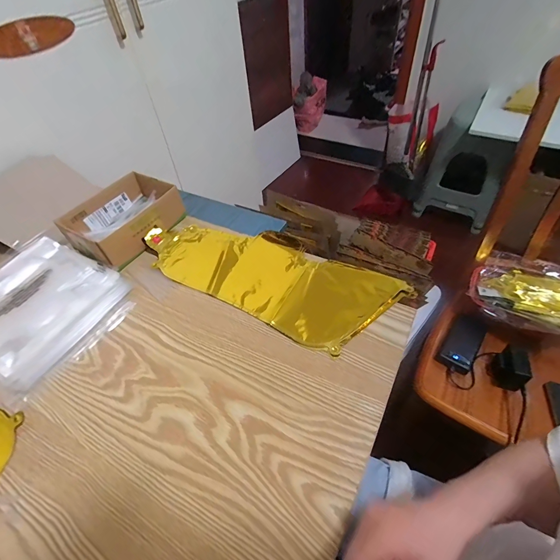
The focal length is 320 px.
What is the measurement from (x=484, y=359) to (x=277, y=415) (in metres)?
0.63

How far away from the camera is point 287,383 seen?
0.41m

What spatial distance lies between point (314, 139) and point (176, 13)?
5.343ft

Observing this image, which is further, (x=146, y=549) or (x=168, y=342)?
(x=168, y=342)

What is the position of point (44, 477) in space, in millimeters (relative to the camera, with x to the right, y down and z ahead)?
(-264, 222, 357)

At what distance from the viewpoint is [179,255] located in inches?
22.38

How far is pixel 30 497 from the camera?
346 millimetres

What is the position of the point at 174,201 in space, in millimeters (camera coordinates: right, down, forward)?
(-204, -153, 618)

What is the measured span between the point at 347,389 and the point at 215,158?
1496mm

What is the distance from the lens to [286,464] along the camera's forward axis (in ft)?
1.14

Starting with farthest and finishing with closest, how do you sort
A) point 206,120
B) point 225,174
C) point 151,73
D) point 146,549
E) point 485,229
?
point 485,229 → point 225,174 → point 206,120 → point 151,73 → point 146,549

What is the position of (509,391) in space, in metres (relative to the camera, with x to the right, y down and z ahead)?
(0.530, 0.257, 0.735)

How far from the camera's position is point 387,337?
44.4 centimetres

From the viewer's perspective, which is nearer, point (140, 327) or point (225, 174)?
point (140, 327)

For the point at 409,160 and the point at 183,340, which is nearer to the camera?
the point at 183,340

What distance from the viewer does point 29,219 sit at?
0.61 m

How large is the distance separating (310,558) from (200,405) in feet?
0.63

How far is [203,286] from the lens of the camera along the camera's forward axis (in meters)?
0.52

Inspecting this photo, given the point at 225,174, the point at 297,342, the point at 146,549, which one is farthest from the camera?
the point at 225,174

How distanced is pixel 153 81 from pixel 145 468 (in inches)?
59.32

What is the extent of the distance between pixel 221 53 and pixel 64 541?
1.48m

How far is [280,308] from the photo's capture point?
1.581ft

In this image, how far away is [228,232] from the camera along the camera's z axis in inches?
24.09
